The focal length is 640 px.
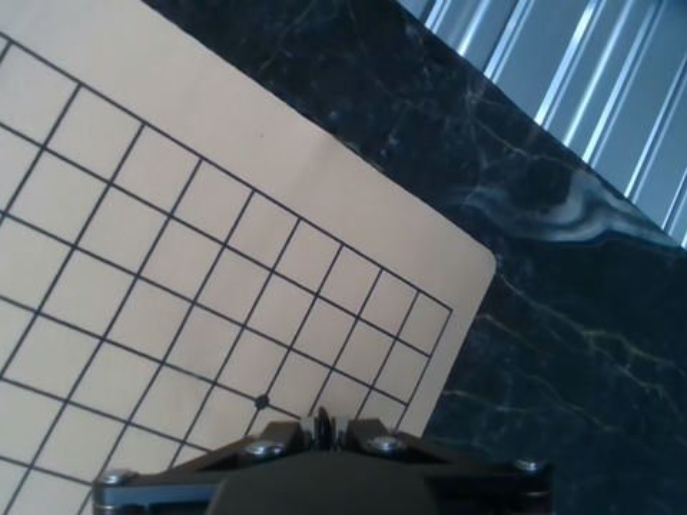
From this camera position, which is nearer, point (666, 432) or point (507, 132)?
point (507, 132)

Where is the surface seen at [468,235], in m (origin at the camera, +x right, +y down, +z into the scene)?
(0.058, -0.010, 0.298)

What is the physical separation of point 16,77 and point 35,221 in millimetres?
44

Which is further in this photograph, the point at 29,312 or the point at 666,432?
the point at 666,432

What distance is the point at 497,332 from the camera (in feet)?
1.036

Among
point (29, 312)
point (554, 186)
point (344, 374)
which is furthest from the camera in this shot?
point (554, 186)

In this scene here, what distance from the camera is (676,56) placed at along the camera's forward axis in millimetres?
359

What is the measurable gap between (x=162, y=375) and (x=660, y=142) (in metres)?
0.294

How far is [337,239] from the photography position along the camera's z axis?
0.262 metres

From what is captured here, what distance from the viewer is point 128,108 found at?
0.703ft

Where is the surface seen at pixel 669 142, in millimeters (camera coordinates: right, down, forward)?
(182, -65, 366)

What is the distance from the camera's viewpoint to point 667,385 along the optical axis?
39.5 centimetres

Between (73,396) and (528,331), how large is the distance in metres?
0.214

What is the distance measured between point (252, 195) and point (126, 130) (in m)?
0.050

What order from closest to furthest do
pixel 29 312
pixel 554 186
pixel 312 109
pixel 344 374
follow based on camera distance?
pixel 29 312, pixel 312 109, pixel 344 374, pixel 554 186

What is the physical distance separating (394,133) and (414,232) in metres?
0.044

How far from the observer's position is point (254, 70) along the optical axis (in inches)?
9.25

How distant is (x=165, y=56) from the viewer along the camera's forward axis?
0.218 m

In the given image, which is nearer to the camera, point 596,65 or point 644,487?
point 596,65

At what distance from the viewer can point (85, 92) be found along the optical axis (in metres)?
0.207

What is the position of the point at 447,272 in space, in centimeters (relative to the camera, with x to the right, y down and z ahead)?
(4.7, 0.7, 29.4)

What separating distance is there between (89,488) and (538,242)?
0.227 meters

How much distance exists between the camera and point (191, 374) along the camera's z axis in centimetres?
23.8
